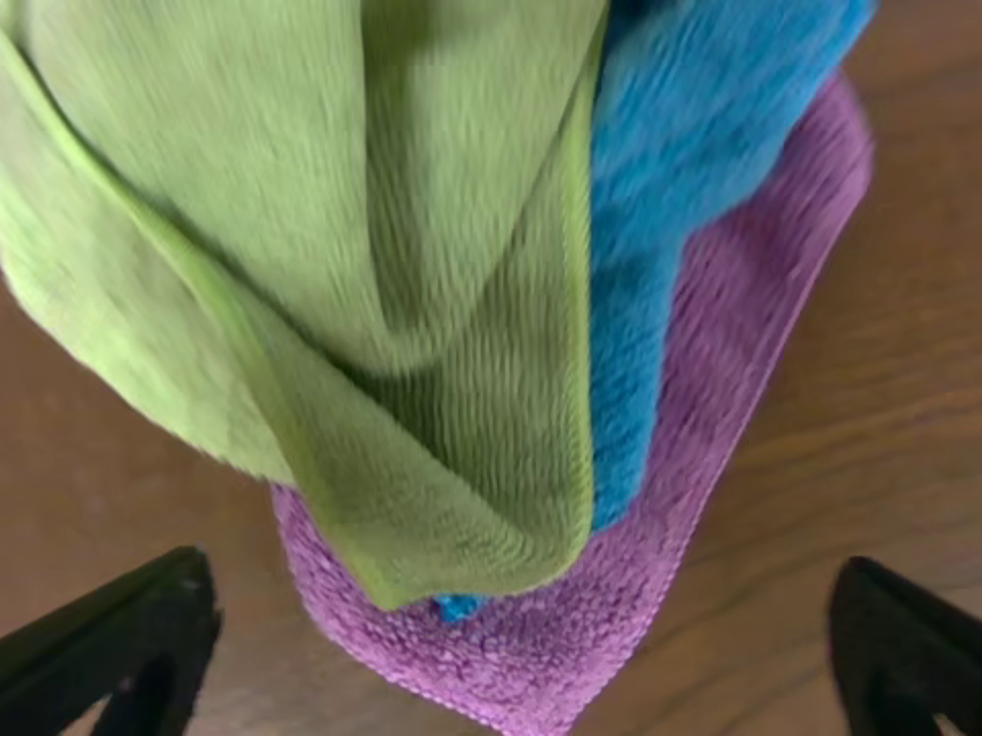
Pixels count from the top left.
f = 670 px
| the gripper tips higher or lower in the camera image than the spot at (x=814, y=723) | higher |
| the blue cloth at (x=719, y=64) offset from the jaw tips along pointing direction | 7 cm |
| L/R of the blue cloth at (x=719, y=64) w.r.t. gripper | right |
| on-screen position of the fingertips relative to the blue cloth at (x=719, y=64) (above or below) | below |
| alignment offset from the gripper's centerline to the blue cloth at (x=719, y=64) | right 4 cm / up 7 cm |
